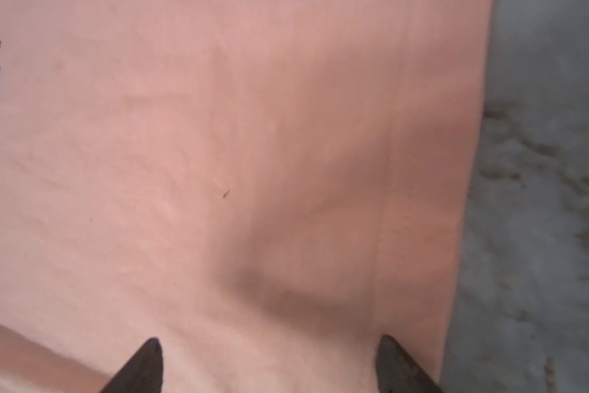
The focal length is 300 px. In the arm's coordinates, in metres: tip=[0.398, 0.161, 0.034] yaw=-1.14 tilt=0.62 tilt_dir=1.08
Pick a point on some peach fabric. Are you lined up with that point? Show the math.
Peach fabric: pixel (236, 107)
Where the gripper would land if it went straight down: (283, 331)
Error right in the image: about -0.015 m
Error up in the image: about 0.076 m
Image right, in the arm's axes = (cos(yaw), sin(yaw)) = (cos(-1.14), sin(-1.14)) = (0.418, -0.909)
Image up, in the arm's axes = (-sin(yaw), cos(yaw)) = (0.909, 0.418)
Move = error right * image right + error up * image up = -0.015 * (0.418, -0.909) + 0.076 * (0.909, 0.418) = (0.063, 0.045) m
Goal = tip + move = (0.398, 0.161) + (0.063, 0.045) = (0.461, 0.206) m
Distance to move = sqrt(0.063^2 + 0.045^2) = 0.077 m
Lined up (within 0.02 m)? 0.077 >= 0.02, so no
